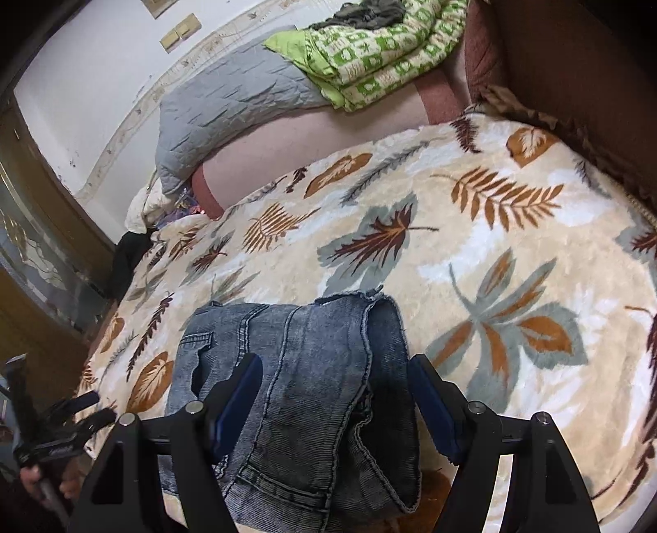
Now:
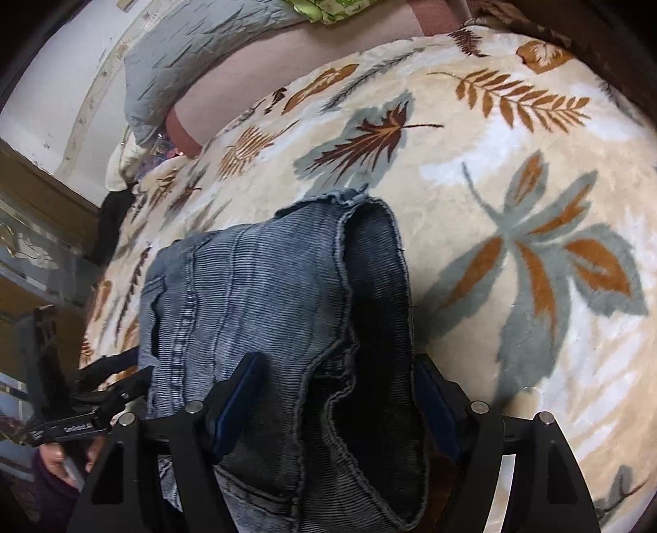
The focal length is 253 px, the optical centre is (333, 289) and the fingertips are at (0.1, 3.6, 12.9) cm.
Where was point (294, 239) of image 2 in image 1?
[332, 320]
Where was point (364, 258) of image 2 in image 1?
[377, 334]
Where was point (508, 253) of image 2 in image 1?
[476, 332]
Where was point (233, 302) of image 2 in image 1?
[287, 361]
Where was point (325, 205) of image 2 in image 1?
[354, 298]
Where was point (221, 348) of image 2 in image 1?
[276, 393]
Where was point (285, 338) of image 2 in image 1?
[325, 387]
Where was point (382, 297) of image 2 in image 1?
[390, 360]
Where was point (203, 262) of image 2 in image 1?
[258, 329]
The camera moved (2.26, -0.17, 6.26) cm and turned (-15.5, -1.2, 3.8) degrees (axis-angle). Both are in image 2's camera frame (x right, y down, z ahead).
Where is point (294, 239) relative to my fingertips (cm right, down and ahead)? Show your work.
In image 1: (332, 320)
Lens distortion: small
Without the rotation = (332, 320) rotated by (15.5, 1.2, -3.8) degrees = (337, 251)
Disparity in x = 337 - 294 = 43 px
Pixels from centre = 337 - 333 = 4 px
Depth = (focal length × move right - pixels from centre × move ahead) / disparity = (253 × 2.26 - 4 × 6.26) / 43 = (571.78 - 25.04) / 43 = 546.74 / 43 = 12.7 cm
Right of the camera = (x - centre x) × depth / focal length = (294 - 333) × 12.7 / 253 = -2.0 cm
Down from the camera = (y - centre y) × depth / focal length = (239 - 289) × 12.7 / 253 = -2.5 cm
Offset = (right, down, depth) - fingertips = (-2.0, -2.5, 12.7) - (0.1, 3.6, 12.9) = (-2.1, -6.1, -0.2) cm
Would closing now pinch that exact spot? no
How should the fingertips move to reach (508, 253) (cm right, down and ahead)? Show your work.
In image 1: (476, 332)
Lens distortion: too large to triangulate
Depth ≈ 11.1 cm
Right of the camera ≈ 9.4 cm
Down from the camera ≈ -1.9 cm
Offset = (right, down, depth) - fingertips = (9.4, -1.9, 11.1) - (0.1, 3.6, 12.9) = (9.3, -5.5, -1.8) cm
Would closing now pinch that exact spot? no
